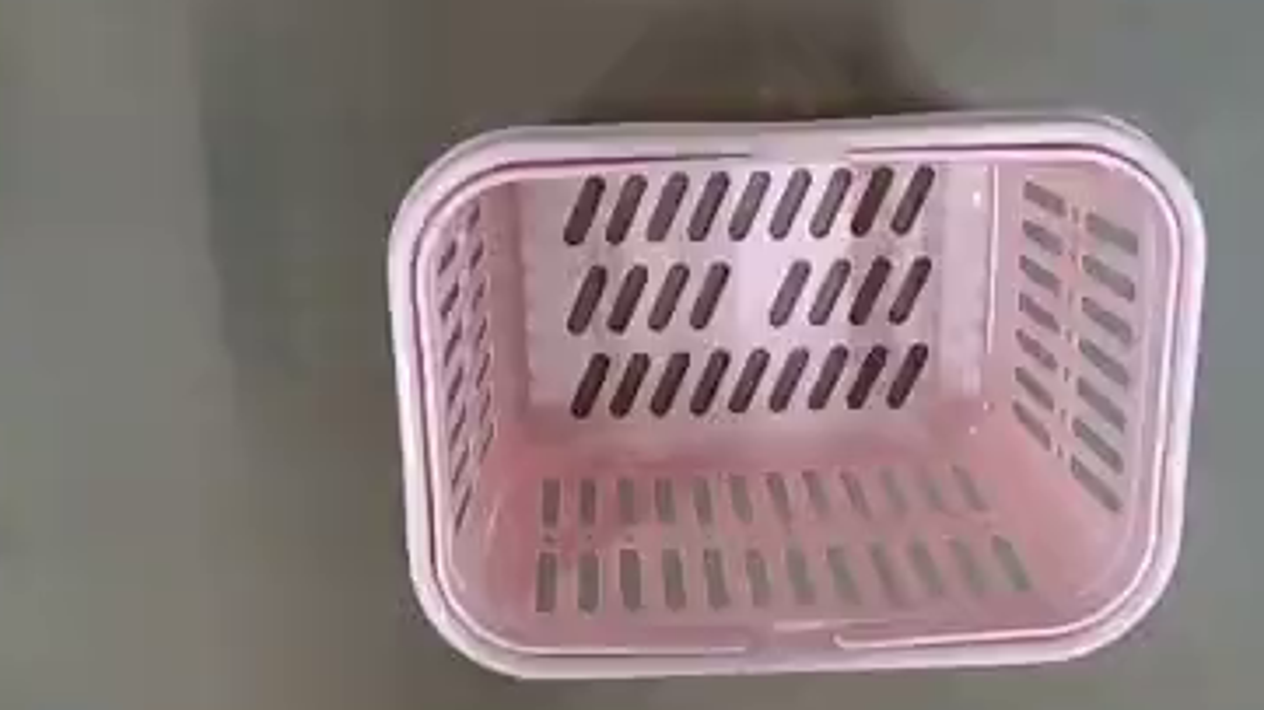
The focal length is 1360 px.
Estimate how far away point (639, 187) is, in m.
0.598
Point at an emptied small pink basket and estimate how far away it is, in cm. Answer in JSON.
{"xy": [828, 393], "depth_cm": 62.3}
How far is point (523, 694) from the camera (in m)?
0.662
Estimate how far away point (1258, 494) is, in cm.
63.2
